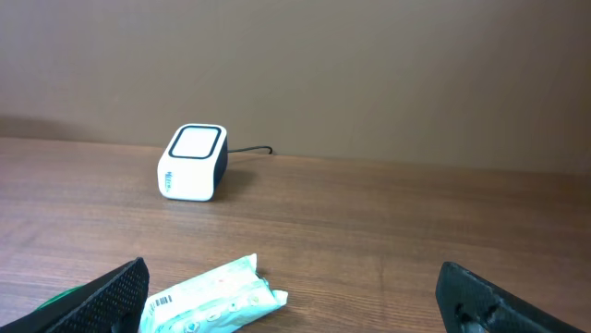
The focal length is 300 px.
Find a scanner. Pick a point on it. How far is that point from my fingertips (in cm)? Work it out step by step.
Where the fingertips would meet: pixel (292, 275), depth ≈ 9.5 cm
Scanner: pixel (192, 162), depth ≈ 45.3 cm
Forward = object depth - fingertip depth = 45.3 - 9.5 = 35.8 cm
Right of the fingertips ≈ -15.1 cm
Down from the fingertips ≈ -4.0 cm
Total distance = √(forward² + right² + down²) = √(35.8² + (-15.1)² + (-4.0)²) = 39.1 cm
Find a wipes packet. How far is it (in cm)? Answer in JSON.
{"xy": [212, 298], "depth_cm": 26.6}
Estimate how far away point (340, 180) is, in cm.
53.6
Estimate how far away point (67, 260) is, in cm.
34.6
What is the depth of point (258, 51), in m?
0.560
